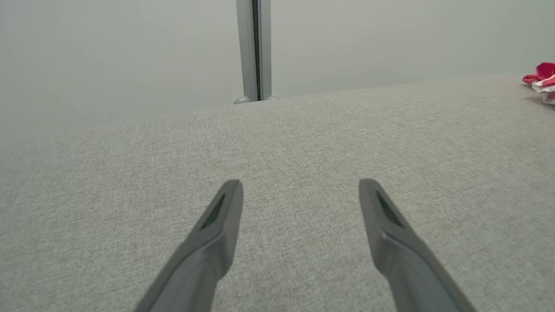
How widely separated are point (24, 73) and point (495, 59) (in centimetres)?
111.9

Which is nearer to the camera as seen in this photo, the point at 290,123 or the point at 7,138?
the point at 290,123

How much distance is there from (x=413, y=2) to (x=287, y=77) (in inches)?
13.25

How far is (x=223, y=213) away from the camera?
0.290 ft

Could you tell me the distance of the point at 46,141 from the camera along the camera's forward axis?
0.914 ft

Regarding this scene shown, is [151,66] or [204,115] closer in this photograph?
[204,115]

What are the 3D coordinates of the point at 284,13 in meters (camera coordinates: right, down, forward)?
(0.015, -0.284, 0.597)

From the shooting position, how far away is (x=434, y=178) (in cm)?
19.8

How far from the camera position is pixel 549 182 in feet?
0.62

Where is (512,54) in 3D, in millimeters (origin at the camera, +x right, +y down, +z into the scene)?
(706, -309, 815)

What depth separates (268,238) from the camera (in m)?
0.16

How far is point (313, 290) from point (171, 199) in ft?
0.35

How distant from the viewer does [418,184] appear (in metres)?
0.19

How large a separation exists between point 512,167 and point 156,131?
0.30 meters

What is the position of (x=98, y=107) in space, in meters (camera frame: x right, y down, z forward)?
(-0.344, -0.094, 0.606)

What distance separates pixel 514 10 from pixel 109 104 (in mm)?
1017

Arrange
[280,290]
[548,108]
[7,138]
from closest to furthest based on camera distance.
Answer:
[280,290]
[548,108]
[7,138]

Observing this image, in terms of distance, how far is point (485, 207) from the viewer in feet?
0.56

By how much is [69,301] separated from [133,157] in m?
0.12

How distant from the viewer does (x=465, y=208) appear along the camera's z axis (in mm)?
172

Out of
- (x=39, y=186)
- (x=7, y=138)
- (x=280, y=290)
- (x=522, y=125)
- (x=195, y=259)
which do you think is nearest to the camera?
(x=195, y=259)

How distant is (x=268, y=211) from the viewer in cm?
17.8

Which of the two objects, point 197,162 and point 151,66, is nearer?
point 197,162
